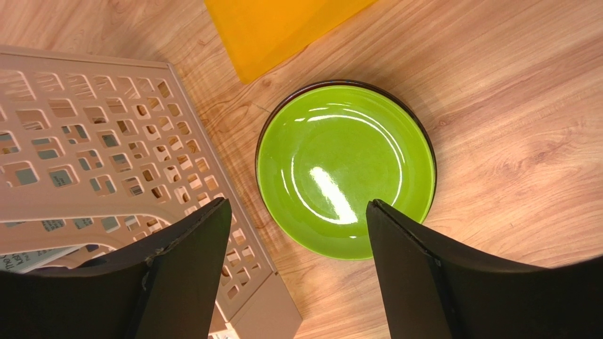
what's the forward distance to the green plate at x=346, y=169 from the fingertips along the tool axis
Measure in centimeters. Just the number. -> 8.8
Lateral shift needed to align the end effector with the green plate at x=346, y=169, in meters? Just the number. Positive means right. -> +0.043
